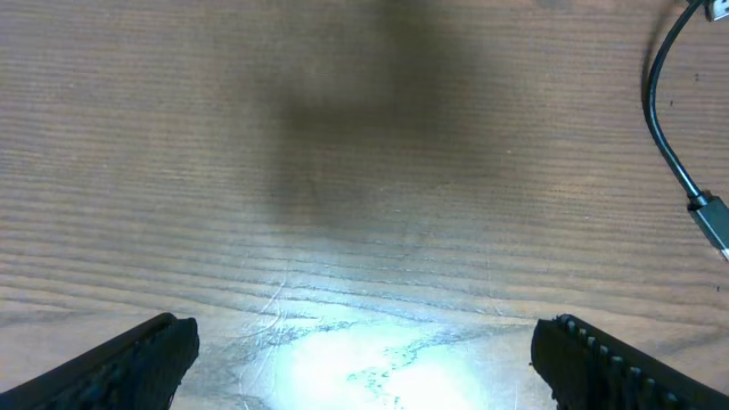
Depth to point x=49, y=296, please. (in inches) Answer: Estimated at 8.3 in.
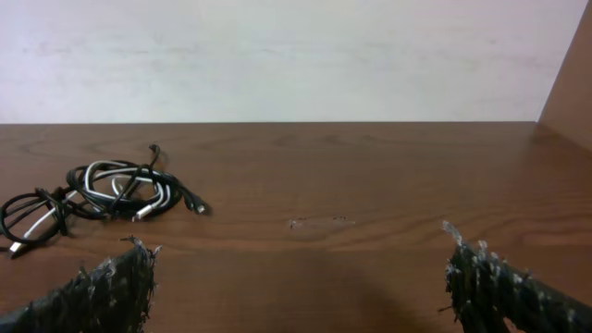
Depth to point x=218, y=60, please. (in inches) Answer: Estimated at 22.0 in.
